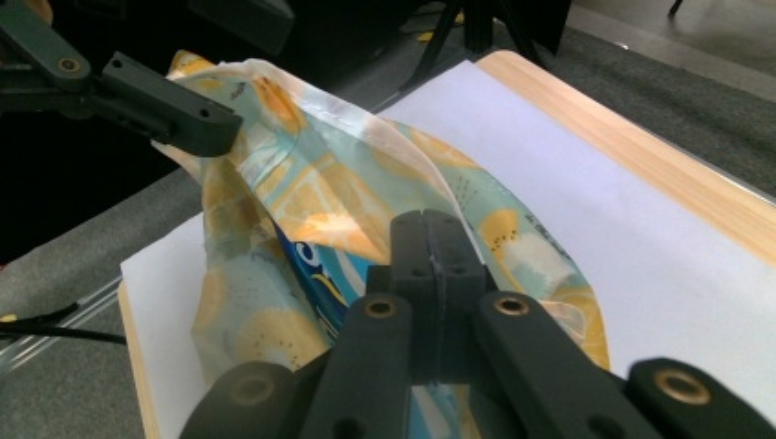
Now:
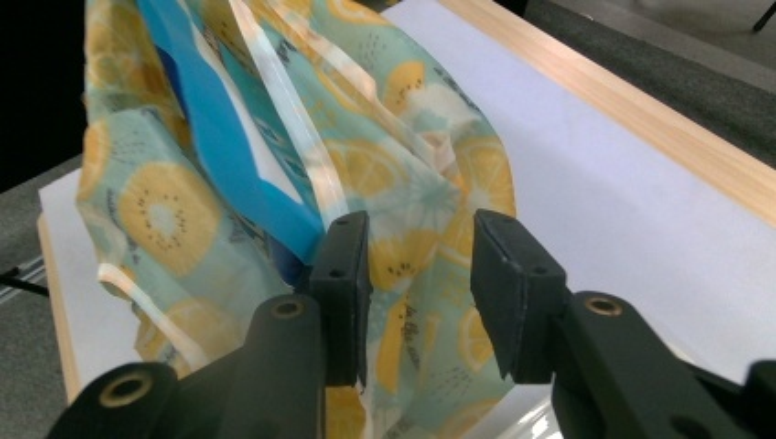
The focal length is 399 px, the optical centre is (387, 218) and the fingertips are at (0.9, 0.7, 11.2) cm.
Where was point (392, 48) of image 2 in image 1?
[484, 194]
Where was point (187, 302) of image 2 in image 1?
out of view
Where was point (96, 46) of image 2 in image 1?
[210, 200]
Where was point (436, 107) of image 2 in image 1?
[533, 261]
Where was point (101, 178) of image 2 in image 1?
[217, 318]
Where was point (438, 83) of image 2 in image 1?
[531, 232]
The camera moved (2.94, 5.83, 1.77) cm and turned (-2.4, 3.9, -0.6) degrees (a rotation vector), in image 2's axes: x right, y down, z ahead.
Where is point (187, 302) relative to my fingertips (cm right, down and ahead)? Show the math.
Match in image 1: out of view, so can't triangulate
Depth by eye: about 15.9 cm
Right of the camera = (x - centre x) * depth / focal length = (187 - 387) * 15.9 / 399 = -8.0 cm
Down from the camera = (y - centre y) * depth / focal length = (302 - 218) * 15.9 / 399 = 3.3 cm
Offset = (right, down, depth) - fingertips = (-8.0, 3.3, 15.9) - (0.9, 0.7, 11.2) = (-8.9, 2.6, 4.7) cm
Between the fingers? no
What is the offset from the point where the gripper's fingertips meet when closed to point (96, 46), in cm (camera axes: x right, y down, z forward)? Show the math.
Match in image 1: (210, 200)
Lens distortion: small
With the camera's turn undone = (210, 200) rotated by (2.4, -3.9, 0.6) degrees = (176, 180)
Parallax in y = 180 - 46 = 134 px
Pixels from centre = 180 - 218 = -38 px
Depth = (focal length * move down - pixels from centre * move ahead) / parallax = (399 * 5.83 - (-38) * 1.77) / 134 = (2326.17 - (-67.26)) / 134 = 2393.43 / 134 = 17.9 cm
Right of the camera: about -13.2 cm
Down from the camera: about -7.8 cm
Offset = (right, down, depth) - fingertips = (-13.2, -7.8, 17.9) - (0.9, 0.7, 11.2) = (-14.1, -8.5, 6.7) cm
Between the fingers? no
